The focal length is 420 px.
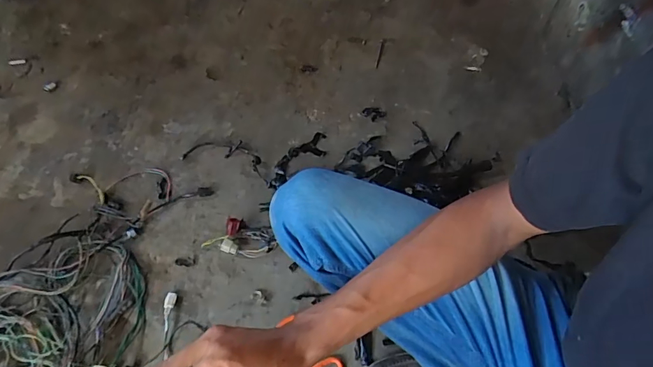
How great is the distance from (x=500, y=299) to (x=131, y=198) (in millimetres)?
751

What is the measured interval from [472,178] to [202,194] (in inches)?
22.88

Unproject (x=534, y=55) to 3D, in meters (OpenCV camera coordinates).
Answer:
(0.543, -0.334, 1.103)

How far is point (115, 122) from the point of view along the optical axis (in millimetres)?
1003

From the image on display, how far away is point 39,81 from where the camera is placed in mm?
1077

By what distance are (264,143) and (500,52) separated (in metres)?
0.676

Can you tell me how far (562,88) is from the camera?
3.441 ft

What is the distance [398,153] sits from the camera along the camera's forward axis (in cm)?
95.7

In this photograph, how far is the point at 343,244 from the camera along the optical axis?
48.4 cm

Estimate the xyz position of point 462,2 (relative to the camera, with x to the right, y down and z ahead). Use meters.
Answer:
(0.393, -0.527, 1.225)

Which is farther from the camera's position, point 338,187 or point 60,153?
point 60,153

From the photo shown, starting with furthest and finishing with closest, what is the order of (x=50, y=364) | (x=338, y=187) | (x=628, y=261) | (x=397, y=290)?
(x=50, y=364) > (x=338, y=187) > (x=397, y=290) > (x=628, y=261)

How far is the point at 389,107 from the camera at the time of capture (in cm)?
103.7

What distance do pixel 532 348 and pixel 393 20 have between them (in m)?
0.957

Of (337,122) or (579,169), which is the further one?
(337,122)

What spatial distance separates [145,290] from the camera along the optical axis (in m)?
0.787

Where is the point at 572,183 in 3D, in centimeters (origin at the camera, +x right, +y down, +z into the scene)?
(20.5, 0.0, 35.2)

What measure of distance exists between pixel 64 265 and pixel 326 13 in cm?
92.6

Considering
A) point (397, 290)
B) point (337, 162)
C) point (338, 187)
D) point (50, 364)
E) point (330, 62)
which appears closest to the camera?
point (397, 290)

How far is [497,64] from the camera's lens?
1119 millimetres

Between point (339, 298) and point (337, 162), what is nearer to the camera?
point (339, 298)

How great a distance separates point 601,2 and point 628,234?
2.502ft

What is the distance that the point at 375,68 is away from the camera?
1113 mm
